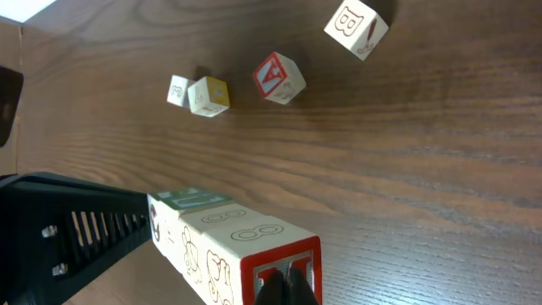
Range to the white block at pixel (179, 83)?
35.2 cm

how wide would u say the red-faced cube at pixel (278, 79) is
4.0 cm

